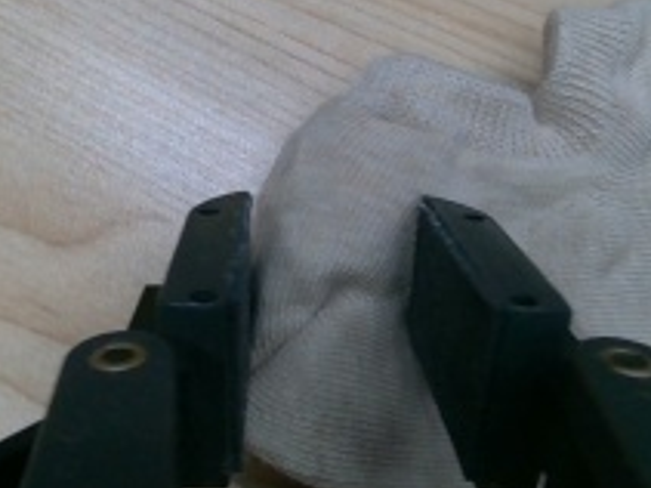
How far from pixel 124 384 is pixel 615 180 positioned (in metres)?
0.079

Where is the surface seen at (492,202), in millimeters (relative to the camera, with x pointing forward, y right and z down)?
(102, 25, -6)

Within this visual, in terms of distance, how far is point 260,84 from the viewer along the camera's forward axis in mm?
124

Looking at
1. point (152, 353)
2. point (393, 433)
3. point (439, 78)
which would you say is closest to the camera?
point (152, 353)

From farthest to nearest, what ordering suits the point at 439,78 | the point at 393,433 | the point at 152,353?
the point at 439,78 → the point at 393,433 → the point at 152,353

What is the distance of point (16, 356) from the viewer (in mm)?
103

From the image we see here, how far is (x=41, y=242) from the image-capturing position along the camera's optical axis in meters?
0.110

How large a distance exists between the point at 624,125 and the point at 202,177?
0.069 metres

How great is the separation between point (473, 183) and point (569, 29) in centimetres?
3.3

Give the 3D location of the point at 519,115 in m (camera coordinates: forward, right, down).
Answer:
(0.109, 0.031, -0.020)

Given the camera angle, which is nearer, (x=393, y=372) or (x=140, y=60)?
(x=393, y=372)

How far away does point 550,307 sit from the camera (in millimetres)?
71

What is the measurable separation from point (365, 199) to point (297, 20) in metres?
0.050

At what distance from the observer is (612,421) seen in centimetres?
6.1

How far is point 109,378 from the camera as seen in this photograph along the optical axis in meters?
0.063

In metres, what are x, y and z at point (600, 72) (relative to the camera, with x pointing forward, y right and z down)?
(0.109, 0.044, -0.027)

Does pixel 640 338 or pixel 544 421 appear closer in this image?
pixel 544 421

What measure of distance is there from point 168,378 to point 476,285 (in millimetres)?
35

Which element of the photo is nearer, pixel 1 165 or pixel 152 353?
pixel 152 353

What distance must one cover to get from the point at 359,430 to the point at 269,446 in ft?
0.038

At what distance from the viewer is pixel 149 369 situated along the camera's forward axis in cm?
6.5

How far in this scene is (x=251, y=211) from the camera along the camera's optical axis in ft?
0.332

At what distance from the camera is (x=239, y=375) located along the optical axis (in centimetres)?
7.3
